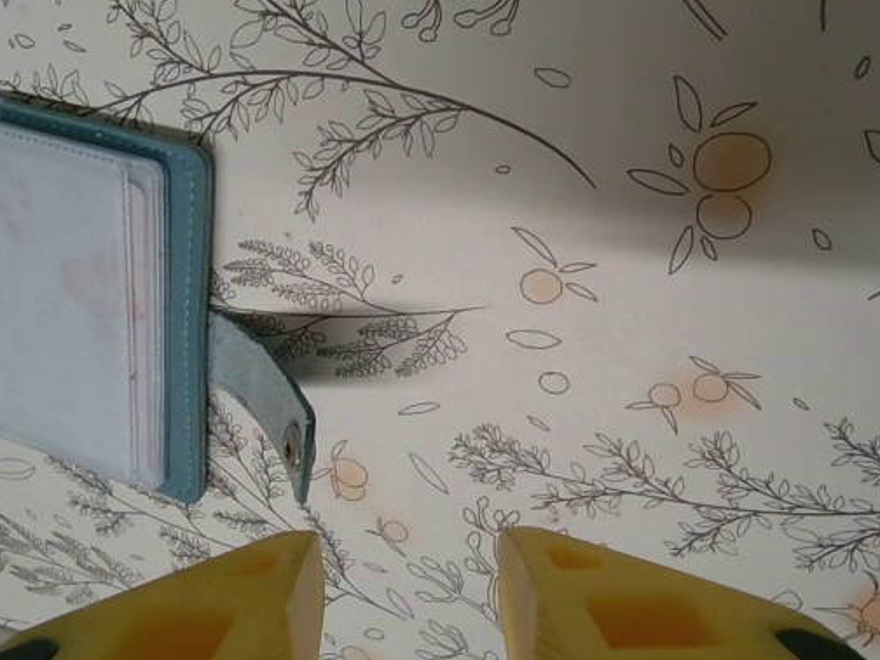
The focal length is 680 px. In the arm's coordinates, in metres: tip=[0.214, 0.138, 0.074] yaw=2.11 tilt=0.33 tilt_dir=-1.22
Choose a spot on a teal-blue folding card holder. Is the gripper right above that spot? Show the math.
Teal-blue folding card holder: at (14, 301)
Going straight down, the gripper lands at: (503, 355)
Offset right in the picture ≈ -0.128 m
Offset up in the picture ≈ 0.003 m
Picture right, in the arm's axes = (cos(yaw), sin(yaw)) = (cos(2.11), sin(2.11)) = (-0.513, 0.858)
Picture up, in the arm's axes = (-sin(yaw), cos(yaw)) = (-0.858, -0.513)
Move = offset right × picture right + offset up × picture up = -0.128 × (-0.513, 0.858) + 0.003 × (-0.858, -0.513) = (0.063, -0.111) m
Goal = tip + move = (0.214, 0.138) + (0.063, -0.111) = (0.277, 0.027) m
Distance to move = √(0.063² + (-0.111)²) = 0.128 m
Lined up (within 0.02 m)? 0.128 ≥ 0.02, so no
